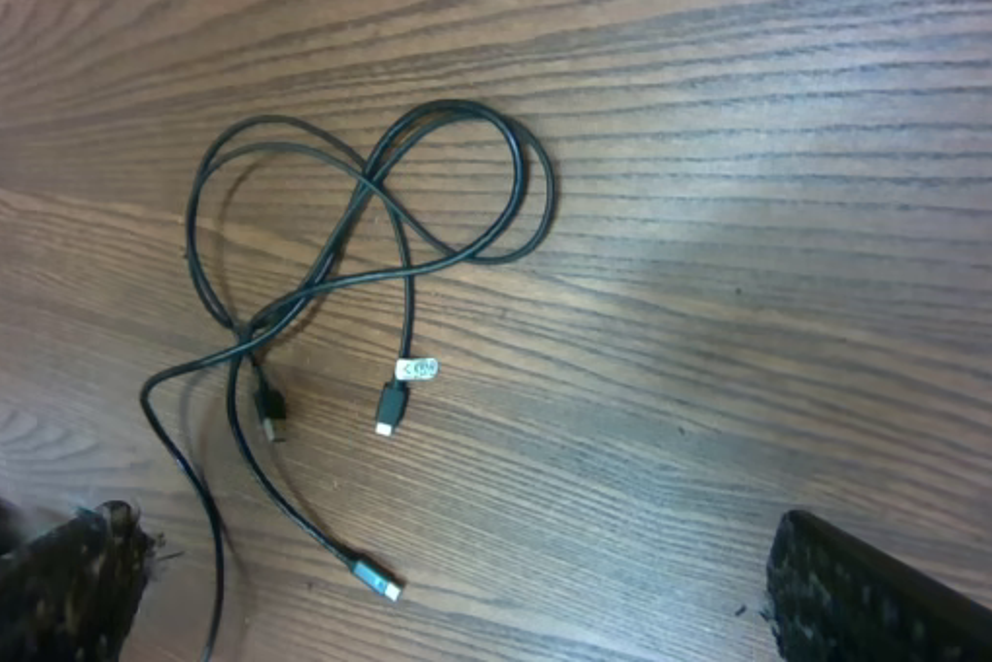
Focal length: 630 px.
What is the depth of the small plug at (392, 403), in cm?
33.2
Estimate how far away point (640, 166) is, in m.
0.26
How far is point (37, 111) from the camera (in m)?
0.41
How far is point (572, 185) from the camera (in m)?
0.27
